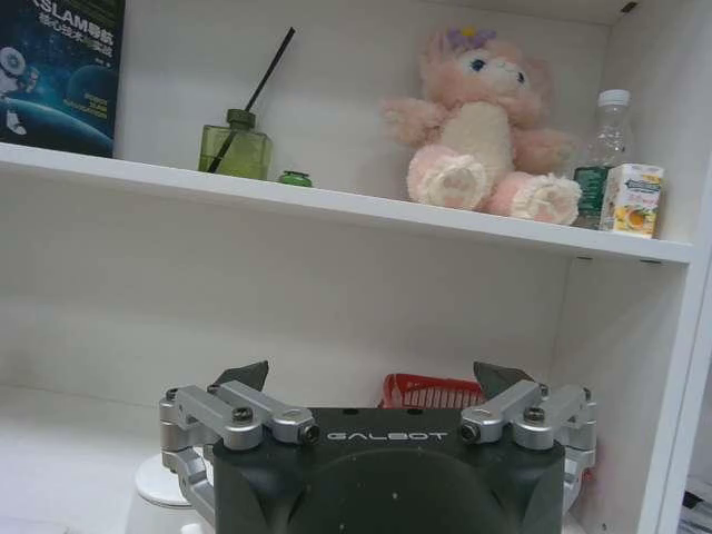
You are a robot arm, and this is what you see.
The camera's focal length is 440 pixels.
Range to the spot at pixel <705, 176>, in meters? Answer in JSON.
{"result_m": 0.398}
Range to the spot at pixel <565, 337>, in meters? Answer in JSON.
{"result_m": 0.608}
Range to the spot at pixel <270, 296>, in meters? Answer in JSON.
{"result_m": 0.636}
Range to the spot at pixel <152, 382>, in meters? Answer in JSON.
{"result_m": 0.647}
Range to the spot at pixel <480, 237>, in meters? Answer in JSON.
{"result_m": 0.474}
